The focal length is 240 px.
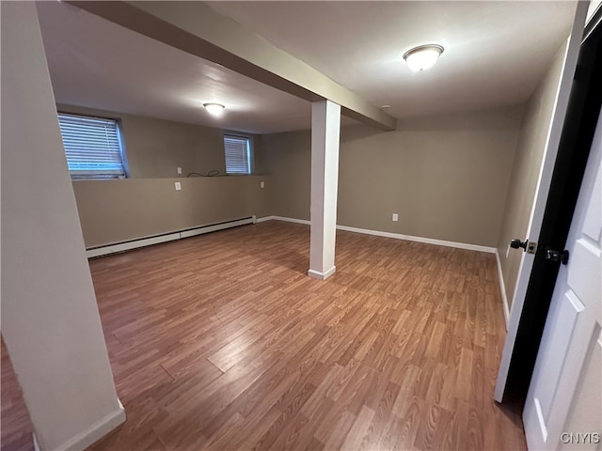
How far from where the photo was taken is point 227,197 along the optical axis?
497cm

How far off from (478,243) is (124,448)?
176 inches

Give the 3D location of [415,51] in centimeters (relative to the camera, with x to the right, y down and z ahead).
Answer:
(78, -118, 166)

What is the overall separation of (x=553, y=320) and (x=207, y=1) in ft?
7.08

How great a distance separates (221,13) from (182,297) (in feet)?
7.40

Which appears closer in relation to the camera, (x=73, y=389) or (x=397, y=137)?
(x=73, y=389)

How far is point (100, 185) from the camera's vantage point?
132 inches

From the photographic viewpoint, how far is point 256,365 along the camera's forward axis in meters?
1.58

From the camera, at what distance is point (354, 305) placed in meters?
2.27

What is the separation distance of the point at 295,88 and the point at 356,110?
1.07m

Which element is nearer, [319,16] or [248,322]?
[319,16]

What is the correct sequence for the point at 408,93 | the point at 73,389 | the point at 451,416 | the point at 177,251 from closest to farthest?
the point at 73,389, the point at 451,416, the point at 408,93, the point at 177,251

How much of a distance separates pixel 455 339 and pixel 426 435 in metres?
0.87

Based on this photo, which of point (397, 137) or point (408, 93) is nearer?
point (408, 93)

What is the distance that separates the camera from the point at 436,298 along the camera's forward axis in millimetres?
2416

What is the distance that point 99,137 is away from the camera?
12.1ft

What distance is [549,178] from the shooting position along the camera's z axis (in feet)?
3.25

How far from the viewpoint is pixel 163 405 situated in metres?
1.31

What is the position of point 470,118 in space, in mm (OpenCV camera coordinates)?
(2434, -1531, 3508)

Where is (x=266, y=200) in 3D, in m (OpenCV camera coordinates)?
(-0.82, -0.60, 5.86)

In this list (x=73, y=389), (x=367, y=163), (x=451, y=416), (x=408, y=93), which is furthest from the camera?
(x=367, y=163)

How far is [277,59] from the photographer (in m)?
1.68

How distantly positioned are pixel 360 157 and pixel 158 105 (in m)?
3.30
